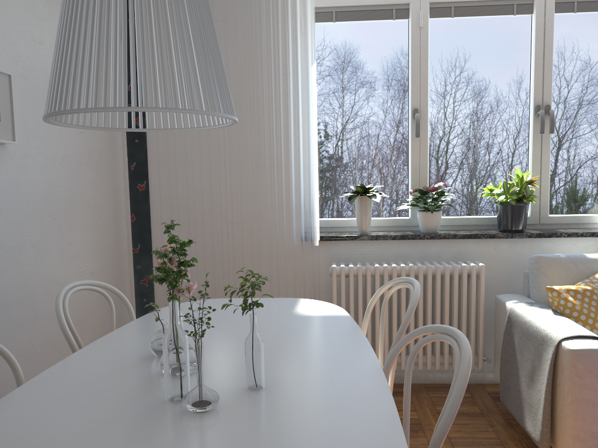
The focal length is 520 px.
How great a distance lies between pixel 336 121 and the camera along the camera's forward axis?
11.0 feet

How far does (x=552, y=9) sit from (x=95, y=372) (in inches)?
128

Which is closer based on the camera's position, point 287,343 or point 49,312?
point 287,343

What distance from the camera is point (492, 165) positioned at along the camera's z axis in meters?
3.33

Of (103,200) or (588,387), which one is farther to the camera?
(103,200)

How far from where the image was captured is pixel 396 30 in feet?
10.7

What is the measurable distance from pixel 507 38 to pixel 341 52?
3.40ft

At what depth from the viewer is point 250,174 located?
308 centimetres

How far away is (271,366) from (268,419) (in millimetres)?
319

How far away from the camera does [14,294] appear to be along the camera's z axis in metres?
2.09

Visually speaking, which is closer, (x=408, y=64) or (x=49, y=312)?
(x=49, y=312)

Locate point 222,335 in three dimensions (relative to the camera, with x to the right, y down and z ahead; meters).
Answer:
(-0.25, 0.34, 1.71)

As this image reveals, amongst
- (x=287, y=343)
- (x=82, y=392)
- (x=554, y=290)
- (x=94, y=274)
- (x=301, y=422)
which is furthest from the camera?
(x=94, y=274)

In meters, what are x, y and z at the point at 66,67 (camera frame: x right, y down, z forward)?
(-0.32, -0.23, 0.71)

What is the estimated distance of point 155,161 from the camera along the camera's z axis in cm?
313

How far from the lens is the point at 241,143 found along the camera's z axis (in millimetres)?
3065

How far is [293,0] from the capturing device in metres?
2.96

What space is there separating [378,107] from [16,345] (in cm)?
242

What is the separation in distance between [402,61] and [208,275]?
1817 mm

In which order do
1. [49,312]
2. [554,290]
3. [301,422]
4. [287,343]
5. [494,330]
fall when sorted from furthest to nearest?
[494,330] → [554,290] → [49,312] → [287,343] → [301,422]

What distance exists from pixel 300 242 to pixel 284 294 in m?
0.34

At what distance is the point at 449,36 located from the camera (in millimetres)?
3261

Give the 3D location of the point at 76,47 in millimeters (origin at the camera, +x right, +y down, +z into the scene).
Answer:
(-301, -251, 701)
